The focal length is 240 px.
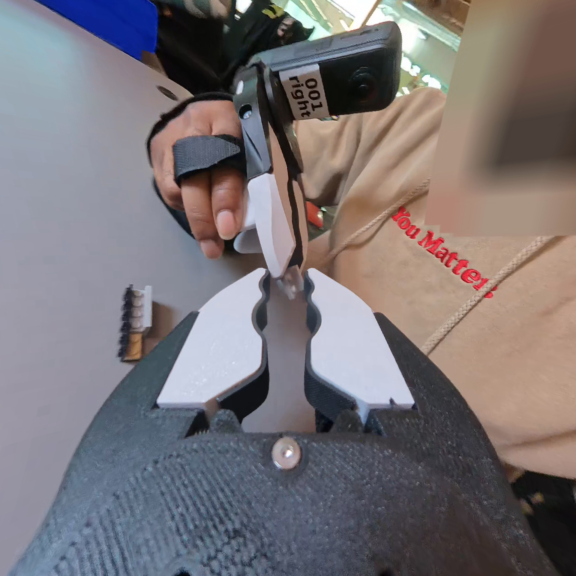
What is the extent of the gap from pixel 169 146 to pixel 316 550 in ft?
0.66

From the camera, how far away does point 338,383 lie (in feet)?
0.22

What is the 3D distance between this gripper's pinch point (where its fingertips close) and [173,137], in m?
0.12

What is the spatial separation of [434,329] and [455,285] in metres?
0.04

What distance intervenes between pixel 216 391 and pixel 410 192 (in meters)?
0.27

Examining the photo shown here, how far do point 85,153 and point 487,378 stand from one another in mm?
402

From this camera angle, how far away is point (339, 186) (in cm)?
37.0

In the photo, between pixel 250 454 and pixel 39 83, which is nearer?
pixel 250 454

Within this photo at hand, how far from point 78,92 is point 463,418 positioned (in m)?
0.43

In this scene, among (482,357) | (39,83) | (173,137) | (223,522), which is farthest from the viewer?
(39,83)

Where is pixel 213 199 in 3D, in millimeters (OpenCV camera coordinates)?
(-43, -51, 139)

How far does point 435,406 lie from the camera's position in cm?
6.3

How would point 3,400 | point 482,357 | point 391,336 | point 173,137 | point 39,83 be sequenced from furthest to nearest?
1. point 39,83
2. point 482,357
3. point 173,137
4. point 3,400
5. point 391,336

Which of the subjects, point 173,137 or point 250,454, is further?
point 173,137

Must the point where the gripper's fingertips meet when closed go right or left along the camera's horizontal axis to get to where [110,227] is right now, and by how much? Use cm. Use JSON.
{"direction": "left", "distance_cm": 14.4}

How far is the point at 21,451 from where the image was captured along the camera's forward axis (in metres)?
0.10

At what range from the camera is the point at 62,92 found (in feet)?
0.84

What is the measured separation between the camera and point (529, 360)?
0.601ft

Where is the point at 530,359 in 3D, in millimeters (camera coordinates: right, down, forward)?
(183, 54, 183)

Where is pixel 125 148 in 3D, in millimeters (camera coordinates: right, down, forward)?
(-180, -155, 268)

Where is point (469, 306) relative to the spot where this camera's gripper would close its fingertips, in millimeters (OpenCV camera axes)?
(152, 25, 57)

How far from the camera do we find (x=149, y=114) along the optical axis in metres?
0.34

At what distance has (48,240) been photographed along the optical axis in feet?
0.53

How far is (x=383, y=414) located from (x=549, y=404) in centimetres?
20.4

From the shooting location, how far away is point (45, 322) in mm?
136

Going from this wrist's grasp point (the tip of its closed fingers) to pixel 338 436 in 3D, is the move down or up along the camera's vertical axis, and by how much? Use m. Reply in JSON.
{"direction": "down", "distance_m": 0.041}

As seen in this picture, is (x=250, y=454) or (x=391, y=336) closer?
(x=250, y=454)
